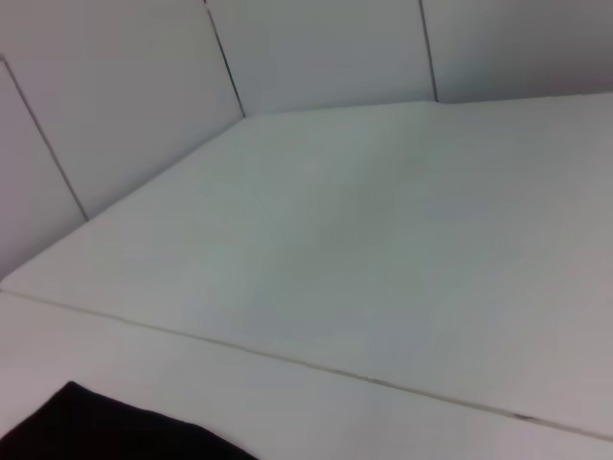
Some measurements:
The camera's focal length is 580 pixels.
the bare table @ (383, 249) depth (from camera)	595 mm
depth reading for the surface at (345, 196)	728 mm
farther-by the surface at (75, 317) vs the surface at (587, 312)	206 mm
